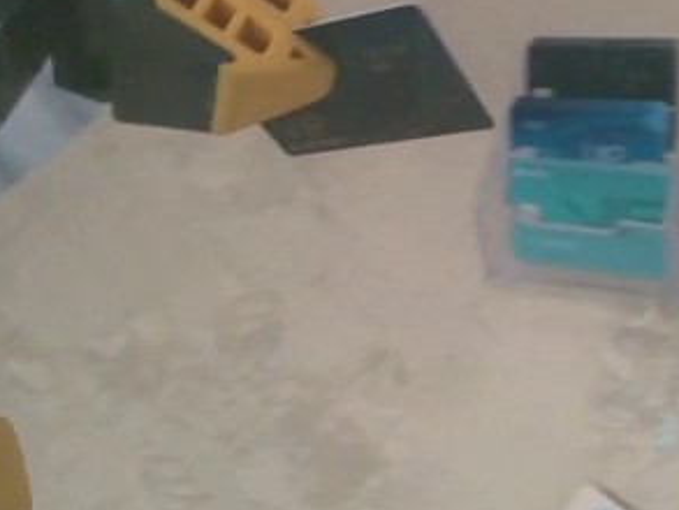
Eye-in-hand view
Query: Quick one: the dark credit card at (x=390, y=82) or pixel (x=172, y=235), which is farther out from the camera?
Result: Pixel (x=172, y=235).
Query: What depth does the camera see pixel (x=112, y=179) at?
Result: 70.6 centimetres.
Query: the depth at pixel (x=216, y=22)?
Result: 27.2 centimetres.
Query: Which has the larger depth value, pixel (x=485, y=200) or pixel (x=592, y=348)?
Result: Pixel (x=485, y=200).
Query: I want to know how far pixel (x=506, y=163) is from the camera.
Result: 54.3 centimetres.
